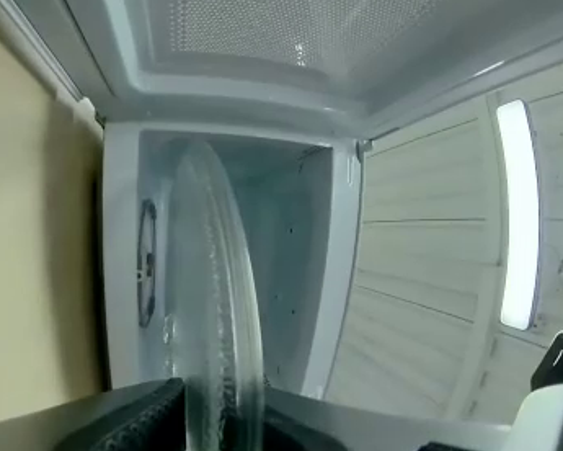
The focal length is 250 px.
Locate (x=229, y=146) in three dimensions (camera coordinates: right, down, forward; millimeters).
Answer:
(-47, -78, 236)

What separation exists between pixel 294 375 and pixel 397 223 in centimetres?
261.2

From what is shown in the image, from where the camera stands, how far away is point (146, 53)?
0.111 meters

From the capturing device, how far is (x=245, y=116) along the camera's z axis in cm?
19.1

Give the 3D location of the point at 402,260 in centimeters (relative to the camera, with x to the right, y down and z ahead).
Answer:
(120.8, 31.5, 250.9)

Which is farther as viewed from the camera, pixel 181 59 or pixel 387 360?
pixel 387 360

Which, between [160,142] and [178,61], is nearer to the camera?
[178,61]

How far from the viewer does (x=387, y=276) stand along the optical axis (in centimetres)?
264.8

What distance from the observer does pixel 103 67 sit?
0.103 m

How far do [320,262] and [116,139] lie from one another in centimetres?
22.1

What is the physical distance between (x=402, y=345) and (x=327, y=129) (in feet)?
8.858

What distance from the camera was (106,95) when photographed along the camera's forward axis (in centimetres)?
12.6

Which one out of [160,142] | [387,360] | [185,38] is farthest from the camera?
[387,360]

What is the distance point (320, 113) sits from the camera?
197mm

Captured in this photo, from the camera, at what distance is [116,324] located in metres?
0.161

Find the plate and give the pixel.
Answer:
(216,332)

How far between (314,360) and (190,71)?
28.6 cm

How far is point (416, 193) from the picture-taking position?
2.411 metres
